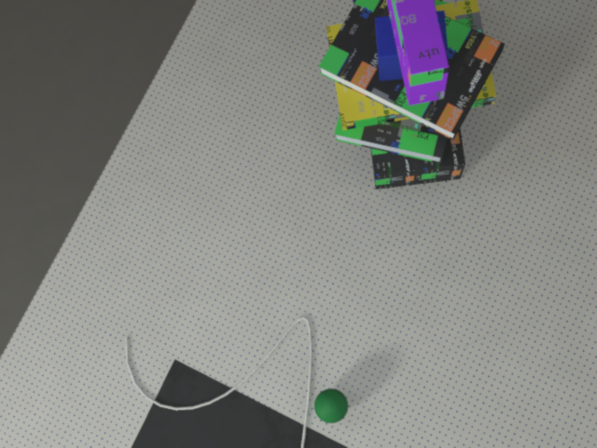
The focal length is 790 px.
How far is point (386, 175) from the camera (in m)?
0.981
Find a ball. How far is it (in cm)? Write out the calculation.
Location: (331, 405)
Edges: (331, 388), (331, 423)
Apparent size = 423 - 388 = 35 px
Real size: about 4.2 cm
Distance = focal length * real size / apparent size = 790 * 4.2 / 35 = 94.8 cm
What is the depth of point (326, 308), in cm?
103.5
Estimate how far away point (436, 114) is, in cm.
90.4
